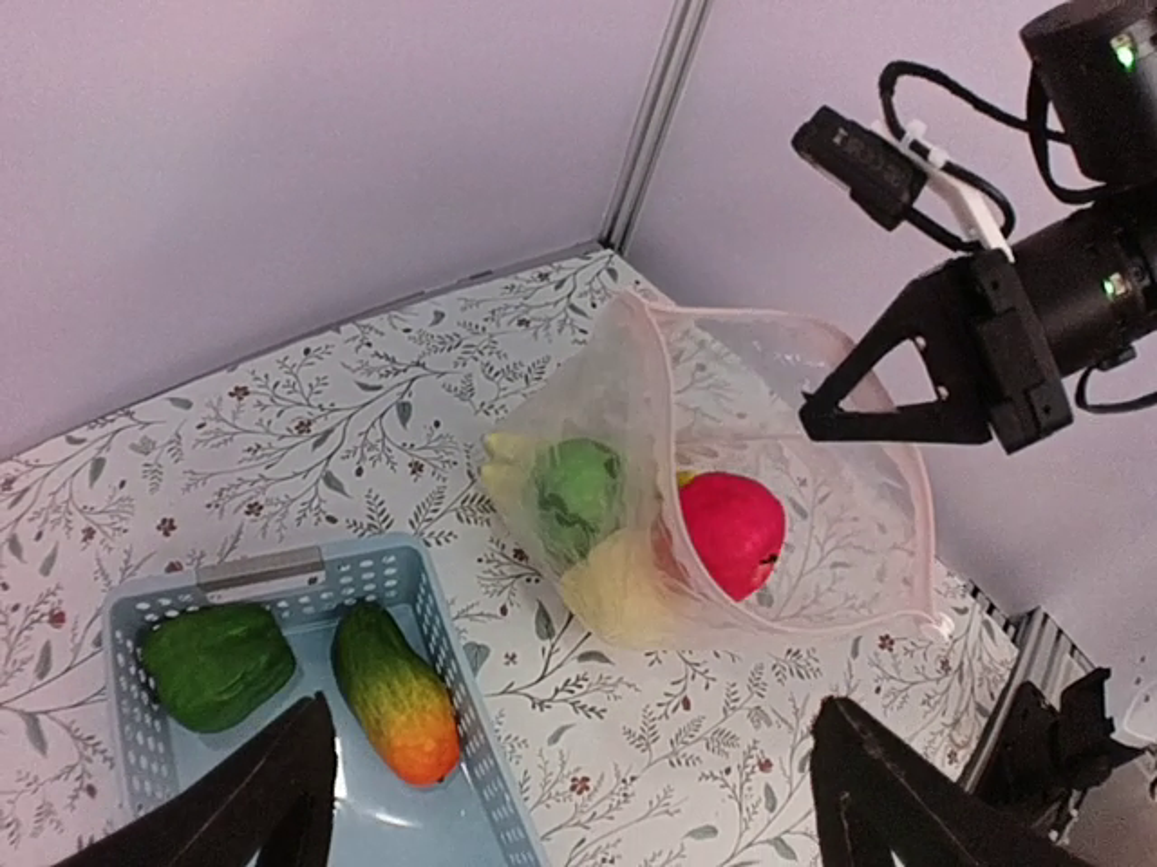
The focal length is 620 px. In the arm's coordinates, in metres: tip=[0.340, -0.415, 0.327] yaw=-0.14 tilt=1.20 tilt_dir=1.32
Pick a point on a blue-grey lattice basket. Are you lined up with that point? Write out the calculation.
Blue-grey lattice basket: at (467, 820)
Spot straight below the gripper: (446, 839)
Gap right in the picture ≈ 0.013 m
Gap up in the picture ≈ 0.014 m
Picture right, in the arm's axes = (cos(yaw), sin(yaw)) = (cos(-0.14), sin(-0.14)) = (0.990, -0.140)
Picture up, in the arm's axes = (-sin(yaw), cos(yaw)) = (0.140, 0.990)
Move = gap right × picture right + gap up × picture up = 0.013 × (0.990, -0.140) + 0.014 × (0.140, 0.990) = (0.015, 0.012) m
Goal = tip + move = (0.340, -0.415) + (0.015, 0.012) = (0.355, -0.403) m
Length of the move = √(0.015² + 0.012²) = 0.019 m
Lined up (within 0.02 m)? 0.019 < 0.02, so yes
